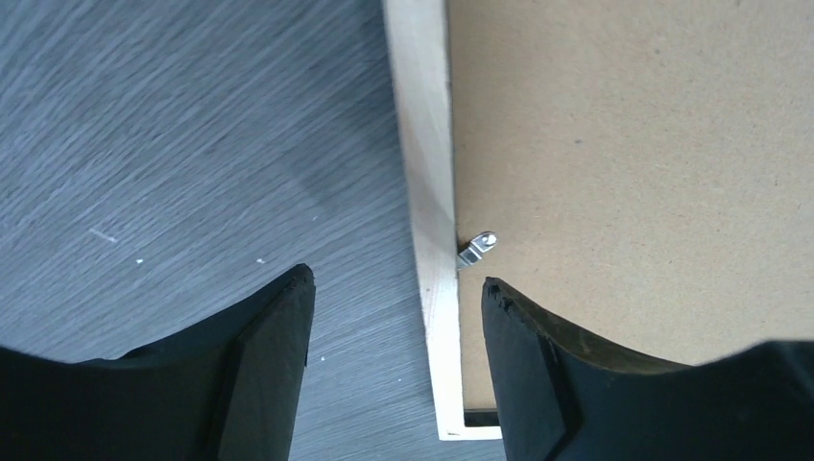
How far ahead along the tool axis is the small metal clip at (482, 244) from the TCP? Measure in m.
roughly 0.024 metres
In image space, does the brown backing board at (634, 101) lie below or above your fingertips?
above
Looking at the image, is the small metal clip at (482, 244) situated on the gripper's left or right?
right
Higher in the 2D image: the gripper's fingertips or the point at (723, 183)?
the point at (723, 183)
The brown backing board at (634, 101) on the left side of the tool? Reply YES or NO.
NO
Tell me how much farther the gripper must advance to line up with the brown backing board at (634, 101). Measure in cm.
roughly 3.6 centimetres
